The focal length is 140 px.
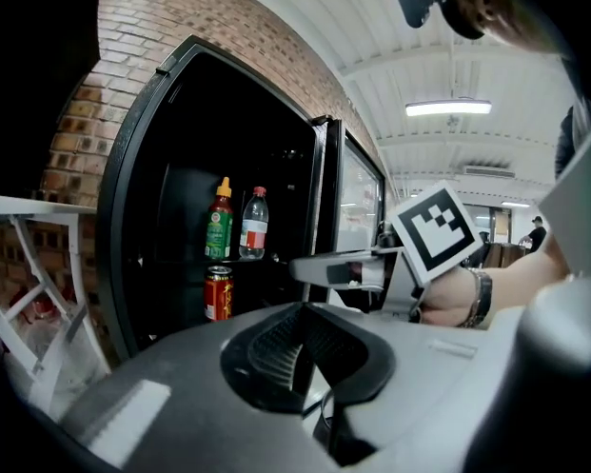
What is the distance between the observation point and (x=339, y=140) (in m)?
0.30

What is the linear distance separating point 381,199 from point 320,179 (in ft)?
1.16

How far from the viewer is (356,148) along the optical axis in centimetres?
36.5

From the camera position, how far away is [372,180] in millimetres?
486

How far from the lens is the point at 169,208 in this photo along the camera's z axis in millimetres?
352

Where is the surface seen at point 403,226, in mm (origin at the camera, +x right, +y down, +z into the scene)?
(84, -8, 96)

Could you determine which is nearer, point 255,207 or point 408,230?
point 408,230

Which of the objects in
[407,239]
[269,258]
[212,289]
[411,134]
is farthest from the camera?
[411,134]

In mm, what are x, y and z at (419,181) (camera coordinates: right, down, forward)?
(3675, -1640, 3318)

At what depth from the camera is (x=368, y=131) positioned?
71.48 inches

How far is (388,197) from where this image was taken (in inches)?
130.74

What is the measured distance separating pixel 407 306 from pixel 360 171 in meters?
0.43

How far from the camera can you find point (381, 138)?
2345 mm

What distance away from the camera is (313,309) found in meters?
0.09

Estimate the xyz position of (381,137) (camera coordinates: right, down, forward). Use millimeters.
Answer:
(1739, -2022, 2317)

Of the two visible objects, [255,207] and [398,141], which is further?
[398,141]

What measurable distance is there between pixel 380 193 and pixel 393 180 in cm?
426.6

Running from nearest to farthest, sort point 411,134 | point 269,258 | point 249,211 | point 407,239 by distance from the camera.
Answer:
point 407,239
point 249,211
point 269,258
point 411,134

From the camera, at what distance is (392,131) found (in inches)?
81.44

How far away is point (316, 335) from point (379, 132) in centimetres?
338.3

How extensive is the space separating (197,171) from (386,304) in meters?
0.56

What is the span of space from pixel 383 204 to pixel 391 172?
4.06 meters
